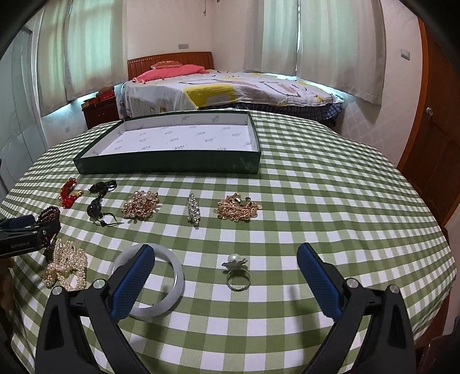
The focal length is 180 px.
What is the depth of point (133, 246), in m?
0.147
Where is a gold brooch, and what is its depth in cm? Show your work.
Pixel: (230, 208)
Edge pixels: (218, 201), (256, 216)
Size in the image = √((256 - 218)² + (216 - 201)²) = 41 px
Real size ≈ 4.3 cm
Depth = focal length · real size / size in the image = 180 · 4.3 / 41 = 18.9 cm
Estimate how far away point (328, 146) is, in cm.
33.3
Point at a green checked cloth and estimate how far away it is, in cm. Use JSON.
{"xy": [326, 190], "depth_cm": 21.8}
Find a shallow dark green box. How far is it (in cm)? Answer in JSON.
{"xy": [134, 158], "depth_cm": 22.8}
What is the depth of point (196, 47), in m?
1.992
